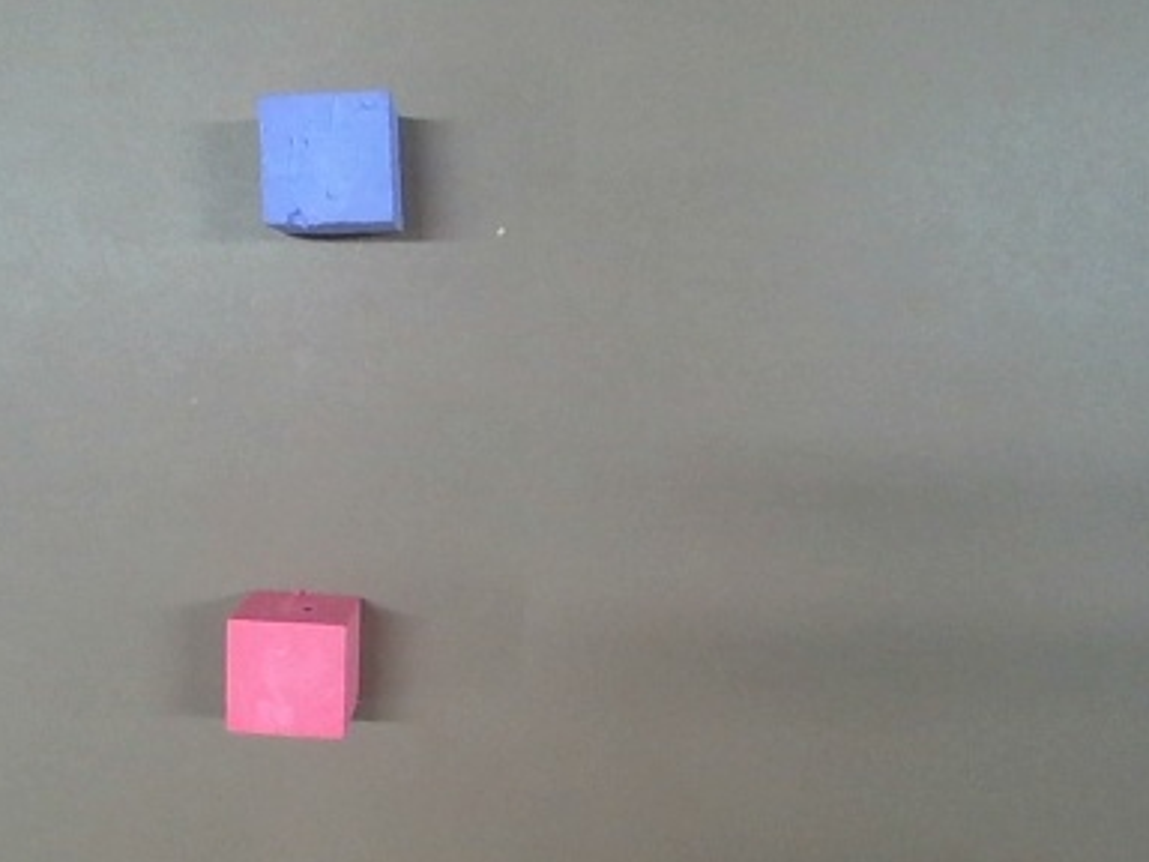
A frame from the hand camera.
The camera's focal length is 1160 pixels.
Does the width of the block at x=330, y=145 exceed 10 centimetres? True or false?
False

